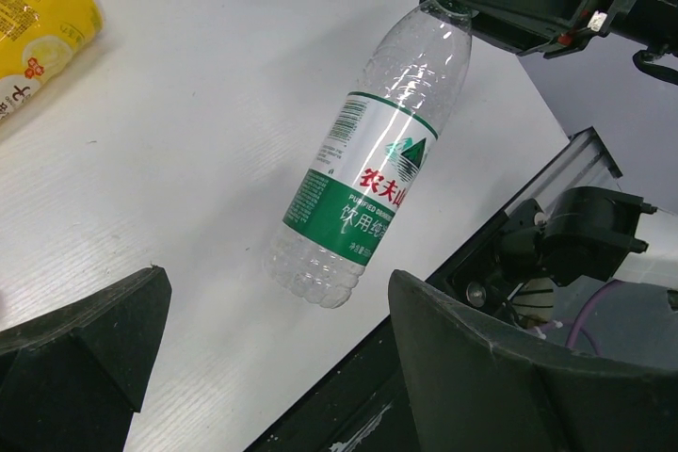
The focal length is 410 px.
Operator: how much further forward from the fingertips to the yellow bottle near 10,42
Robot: Looks like 20.9 cm.
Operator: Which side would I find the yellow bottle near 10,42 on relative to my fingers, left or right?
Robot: From what I can see, left.
